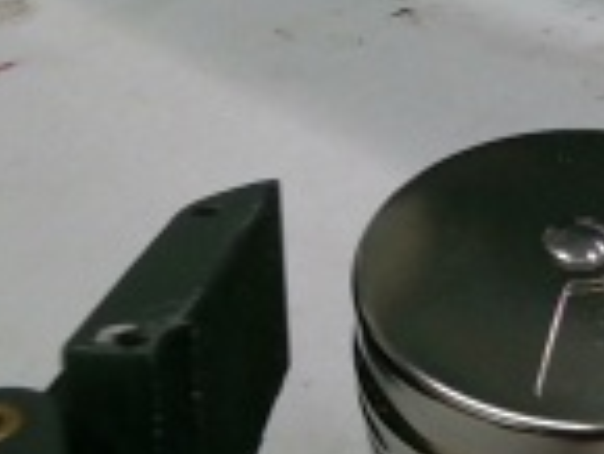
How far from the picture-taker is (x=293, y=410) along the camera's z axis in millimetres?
175

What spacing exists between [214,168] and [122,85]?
0.065 metres

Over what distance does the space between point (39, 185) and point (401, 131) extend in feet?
0.320

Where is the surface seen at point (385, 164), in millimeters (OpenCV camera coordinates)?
(22, -16, 235)

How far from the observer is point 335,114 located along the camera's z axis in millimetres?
260

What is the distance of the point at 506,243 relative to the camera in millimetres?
74

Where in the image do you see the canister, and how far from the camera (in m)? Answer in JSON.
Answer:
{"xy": [585, 385], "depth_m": 0.062}

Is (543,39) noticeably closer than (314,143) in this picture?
No

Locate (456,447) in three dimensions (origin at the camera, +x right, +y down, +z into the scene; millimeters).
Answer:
(11, 16, 65)

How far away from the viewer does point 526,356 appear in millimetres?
65

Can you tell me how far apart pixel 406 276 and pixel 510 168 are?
0.66 inches

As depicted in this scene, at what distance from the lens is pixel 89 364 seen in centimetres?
7.1

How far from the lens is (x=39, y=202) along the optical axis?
0.818ft

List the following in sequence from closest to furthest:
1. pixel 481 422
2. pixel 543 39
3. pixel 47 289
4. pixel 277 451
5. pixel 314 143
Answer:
pixel 481 422, pixel 277 451, pixel 47 289, pixel 314 143, pixel 543 39

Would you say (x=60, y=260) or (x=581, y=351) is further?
(x=60, y=260)

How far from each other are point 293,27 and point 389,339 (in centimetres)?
25.7

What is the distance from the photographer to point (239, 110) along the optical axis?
271mm

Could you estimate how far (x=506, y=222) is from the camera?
0.251 ft
